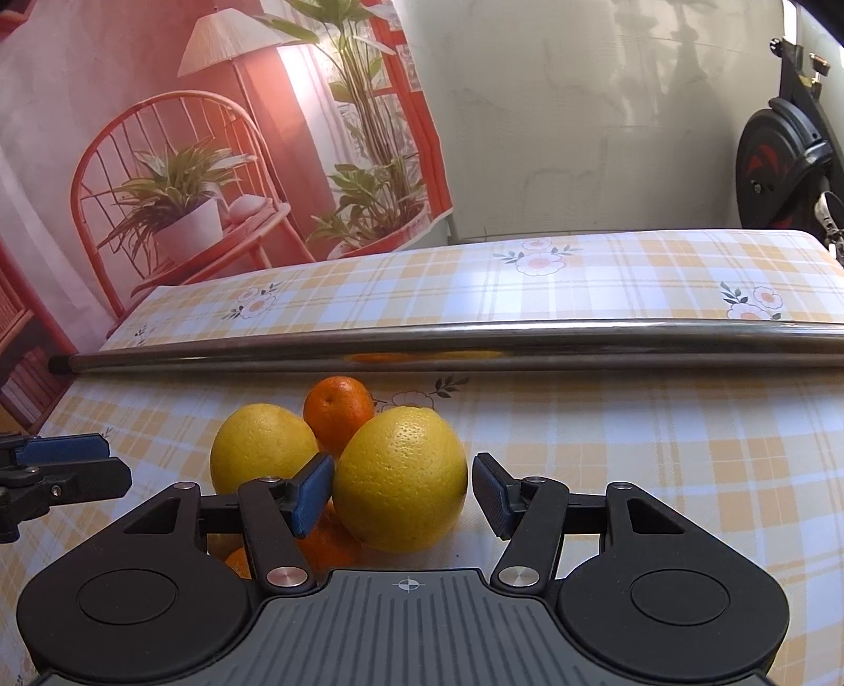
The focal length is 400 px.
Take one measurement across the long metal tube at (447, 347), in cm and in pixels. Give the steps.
Real size: about 2.6 cm
Opposite edges: (447, 323), (447, 370)
Size in pixels = 370 - 323 = 47 px
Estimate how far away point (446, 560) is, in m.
0.155
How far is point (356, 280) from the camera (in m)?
0.351
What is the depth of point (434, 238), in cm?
111.5
